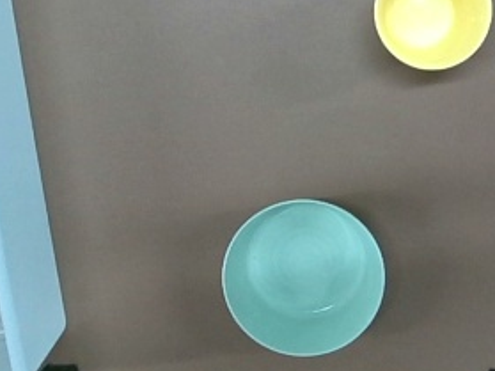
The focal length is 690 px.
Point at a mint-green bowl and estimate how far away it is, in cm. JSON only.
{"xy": [302, 267], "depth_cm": 55.4}
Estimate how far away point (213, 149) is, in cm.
54.1
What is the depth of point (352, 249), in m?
0.55
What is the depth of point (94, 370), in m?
0.56
